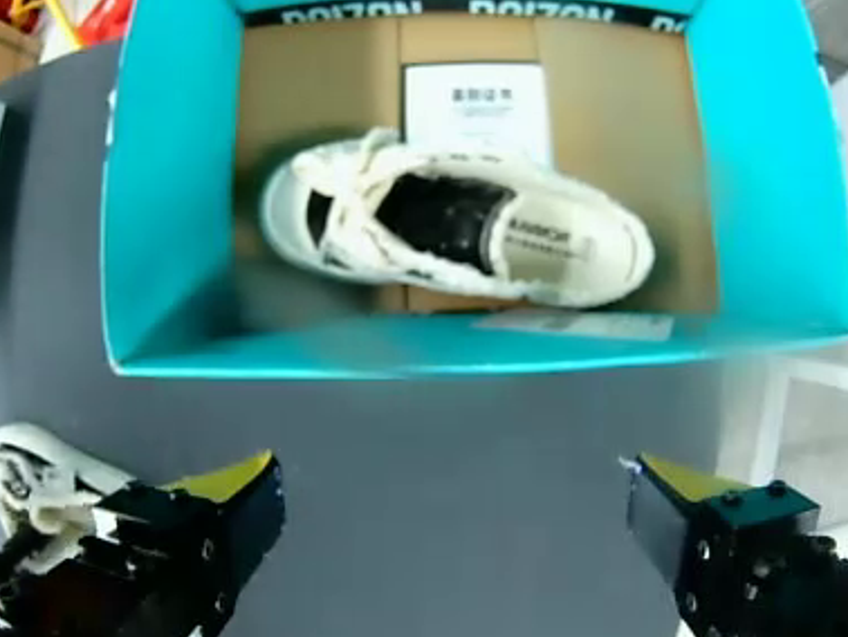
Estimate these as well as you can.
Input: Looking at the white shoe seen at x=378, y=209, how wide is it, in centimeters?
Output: 7.9 centimeters
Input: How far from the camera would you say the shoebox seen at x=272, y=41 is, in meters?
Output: 0.335 meters
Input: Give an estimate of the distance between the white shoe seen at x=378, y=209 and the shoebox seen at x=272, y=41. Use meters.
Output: 0.203 meters
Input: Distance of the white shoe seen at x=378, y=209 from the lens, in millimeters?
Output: 278 millimeters
